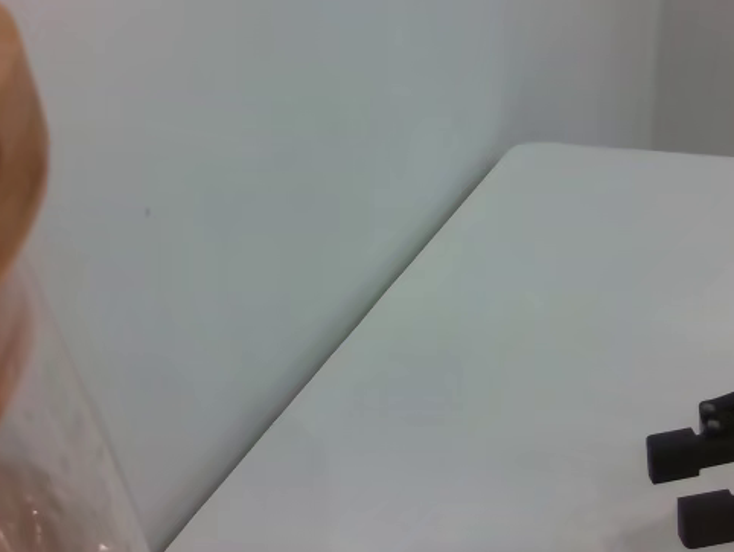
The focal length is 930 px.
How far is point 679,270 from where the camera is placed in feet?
1.868

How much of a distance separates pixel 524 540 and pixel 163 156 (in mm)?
225

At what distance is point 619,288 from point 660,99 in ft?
1.919

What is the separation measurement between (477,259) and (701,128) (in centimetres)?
58.2

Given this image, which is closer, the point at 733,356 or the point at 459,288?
the point at 733,356

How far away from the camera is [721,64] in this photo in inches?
40.36

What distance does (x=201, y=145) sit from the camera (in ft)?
1.339

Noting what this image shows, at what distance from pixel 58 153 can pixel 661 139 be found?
0.892m

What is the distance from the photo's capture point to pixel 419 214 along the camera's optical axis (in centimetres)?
61.3

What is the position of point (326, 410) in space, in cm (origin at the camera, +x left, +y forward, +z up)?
(2.1, 48.7, -7.1)

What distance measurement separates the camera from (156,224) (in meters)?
0.392

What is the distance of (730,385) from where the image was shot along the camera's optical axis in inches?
18.83

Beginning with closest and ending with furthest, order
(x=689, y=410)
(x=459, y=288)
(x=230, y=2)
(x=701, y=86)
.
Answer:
(x=230, y=2)
(x=689, y=410)
(x=459, y=288)
(x=701, y=86)

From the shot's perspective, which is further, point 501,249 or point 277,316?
point 501,249

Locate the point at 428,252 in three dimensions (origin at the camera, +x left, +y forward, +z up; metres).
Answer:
(-0.041, 0.617, 0.016)

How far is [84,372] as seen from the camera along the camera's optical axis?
14.61 inches

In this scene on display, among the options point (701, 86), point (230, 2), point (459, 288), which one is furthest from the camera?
point (701, 86)

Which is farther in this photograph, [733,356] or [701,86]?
[701,86]

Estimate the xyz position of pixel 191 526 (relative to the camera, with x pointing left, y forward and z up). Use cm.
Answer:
(8.1, 42.7, -11.6)

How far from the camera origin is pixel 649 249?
0.593m

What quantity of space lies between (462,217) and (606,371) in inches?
7.52

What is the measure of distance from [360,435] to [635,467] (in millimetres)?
131

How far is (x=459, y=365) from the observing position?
1.673 feet
